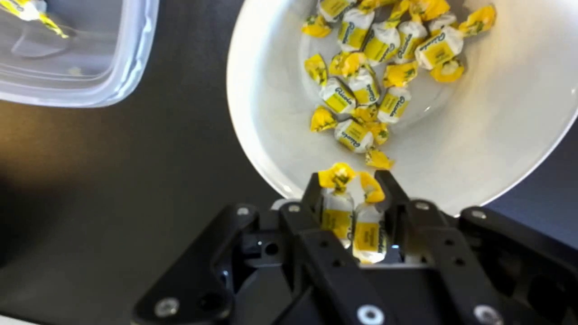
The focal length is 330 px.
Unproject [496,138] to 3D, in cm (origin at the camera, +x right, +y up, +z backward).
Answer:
(11.0, 1.3, -17.8)

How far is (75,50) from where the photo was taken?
21.7 cm

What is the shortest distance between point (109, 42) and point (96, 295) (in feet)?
0.96

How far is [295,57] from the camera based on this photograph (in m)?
0.21

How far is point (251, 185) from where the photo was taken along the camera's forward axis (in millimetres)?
281

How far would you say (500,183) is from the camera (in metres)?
0.17

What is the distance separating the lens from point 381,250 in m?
0.14

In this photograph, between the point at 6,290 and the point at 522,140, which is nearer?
the point at 522,140

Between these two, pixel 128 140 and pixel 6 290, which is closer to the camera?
pixel 128 140

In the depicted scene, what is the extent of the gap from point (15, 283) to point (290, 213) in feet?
1.33

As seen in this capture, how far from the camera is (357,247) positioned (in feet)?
0.46

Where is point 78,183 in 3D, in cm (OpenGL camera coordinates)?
(-18.6, -1.8, -28.9)

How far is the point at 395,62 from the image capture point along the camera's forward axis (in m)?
0.20

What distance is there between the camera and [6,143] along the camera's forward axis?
271 millimetres

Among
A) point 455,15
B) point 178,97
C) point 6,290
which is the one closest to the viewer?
point 455,15

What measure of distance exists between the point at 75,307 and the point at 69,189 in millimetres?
179

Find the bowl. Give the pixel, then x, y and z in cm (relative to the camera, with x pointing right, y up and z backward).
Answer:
[501, 118], at (11.3, 2.4, -17.8)

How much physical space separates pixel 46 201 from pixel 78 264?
82mm
